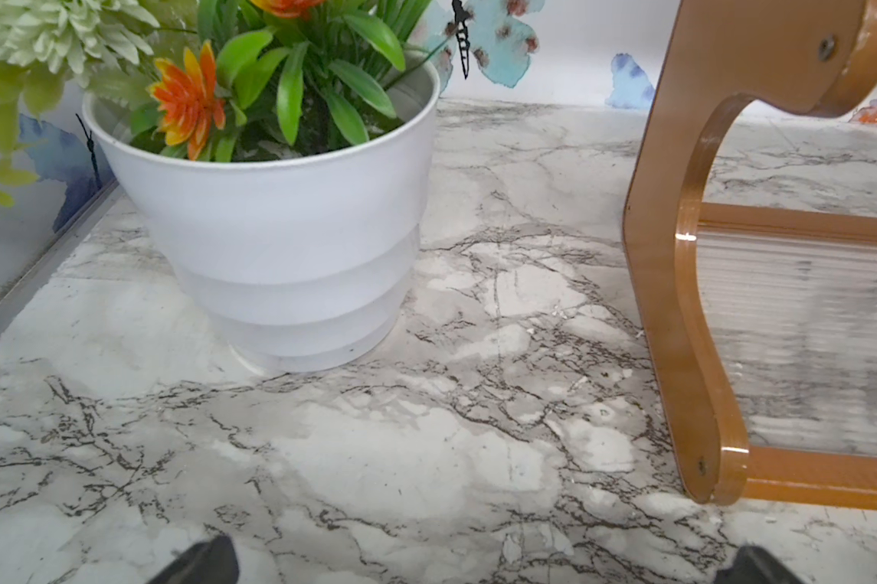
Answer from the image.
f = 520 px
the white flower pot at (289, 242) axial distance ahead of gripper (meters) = 0.102
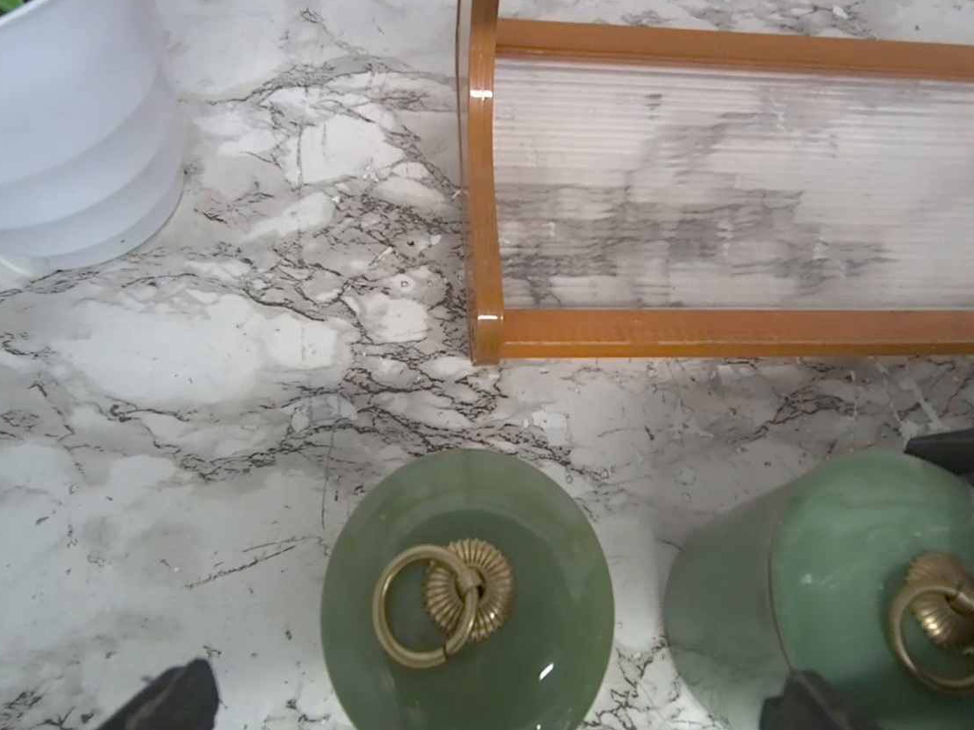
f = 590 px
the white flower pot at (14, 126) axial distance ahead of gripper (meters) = 0.131
